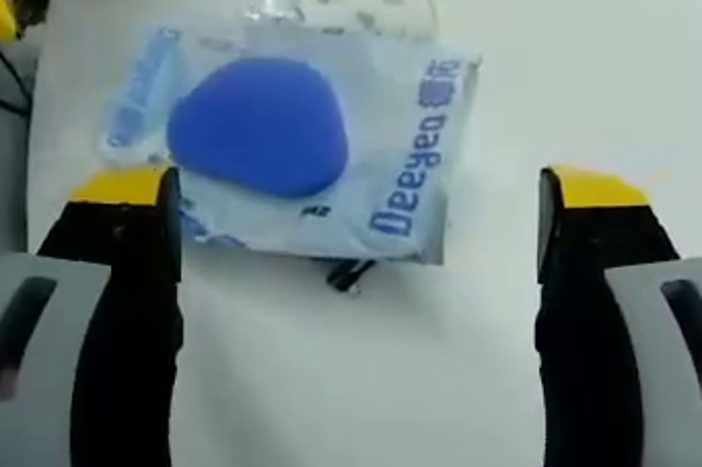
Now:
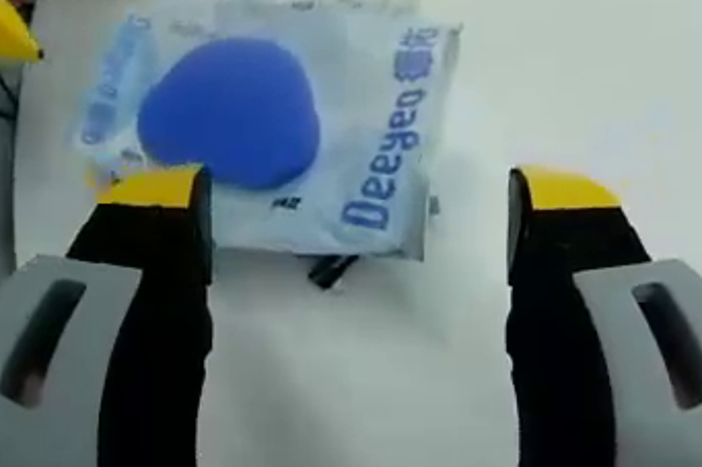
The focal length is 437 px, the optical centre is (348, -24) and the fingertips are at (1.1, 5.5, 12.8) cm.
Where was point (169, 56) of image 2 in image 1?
[200, 69]
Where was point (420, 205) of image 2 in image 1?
[441, 217]
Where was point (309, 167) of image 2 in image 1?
[338, 180]
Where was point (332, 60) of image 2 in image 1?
[359, 83]
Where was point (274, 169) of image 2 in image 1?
[303, 180]
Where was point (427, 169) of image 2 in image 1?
[446, 186]
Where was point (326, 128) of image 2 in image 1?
[354, 146]
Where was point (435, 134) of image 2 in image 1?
[454, 156]
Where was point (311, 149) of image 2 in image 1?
[340, 163]
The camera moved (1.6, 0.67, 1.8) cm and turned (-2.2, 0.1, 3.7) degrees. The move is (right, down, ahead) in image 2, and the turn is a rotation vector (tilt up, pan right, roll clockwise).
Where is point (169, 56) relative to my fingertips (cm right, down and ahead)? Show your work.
Match in image 1: (200, 69)
Lens distortion: too large to triangulate
Depth by eye ~ 23.7 cm
Right of the camera ~ -10.4 cm
Down from the camera ~ 4.7 cm
Offset = (right, down, depth) - fingertips = (-10.4, 4.7, 23.7) - (1.1, 5.5, 12.8) = (-11.5, -0.8, 10.9) cm
Between the fingers? no
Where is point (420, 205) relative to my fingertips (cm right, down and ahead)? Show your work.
Match in image 1: (441, 217)
Lens distortion: too large to triangulate
Depth by eye ~ 12.5 cm
Right of the camera ~ 2.3 cm
Down from the camera ~ 7.4 cm
Offset = (right, down, depth) - fingertips = (2.3, 7.4, 12.5) - (1.1, 5.5, 12.8) = (1.2, 1.9, -0.3) cm
Between the fingers? no
